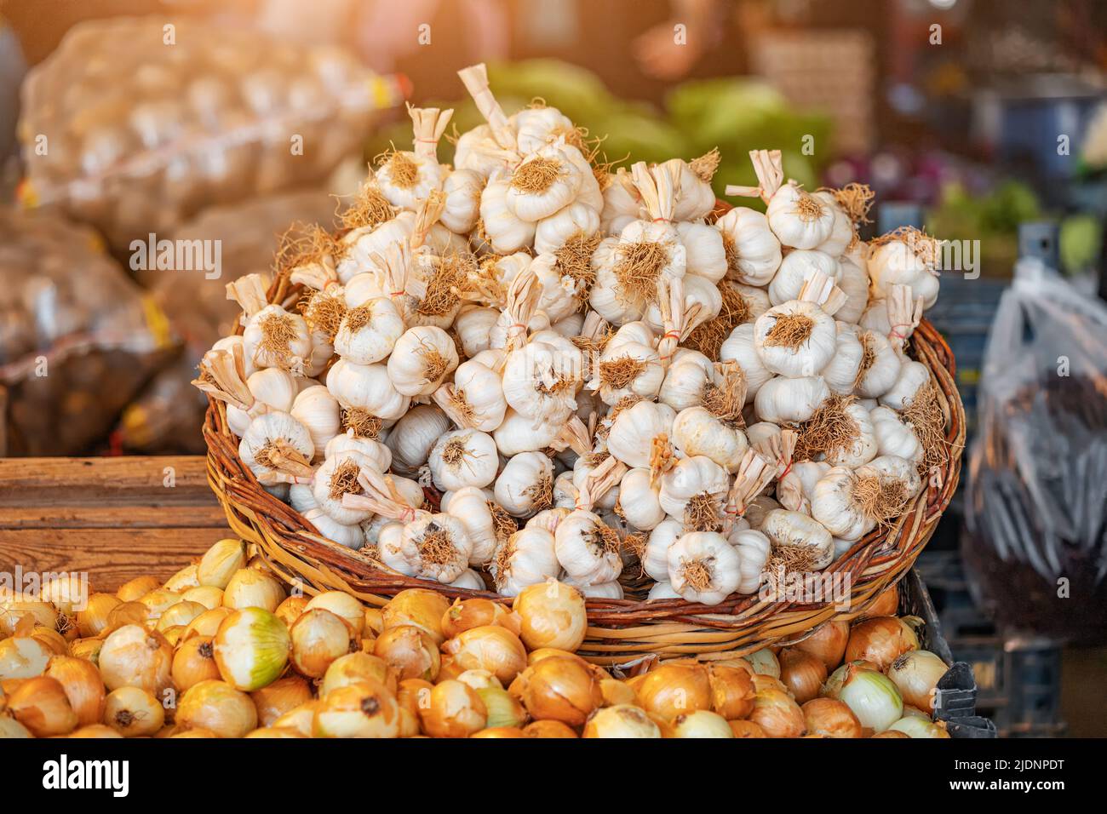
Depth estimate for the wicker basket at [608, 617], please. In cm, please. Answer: It's roughly 101 cm from the lens.
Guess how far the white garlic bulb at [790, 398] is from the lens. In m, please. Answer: Approximately 1.07 m.
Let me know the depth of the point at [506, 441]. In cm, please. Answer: I'd say 109 cm.
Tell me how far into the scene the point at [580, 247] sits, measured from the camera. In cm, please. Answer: Estimated at 109 cm.
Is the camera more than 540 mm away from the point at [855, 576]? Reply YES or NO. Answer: YES
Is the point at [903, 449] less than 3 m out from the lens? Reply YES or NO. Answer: YES
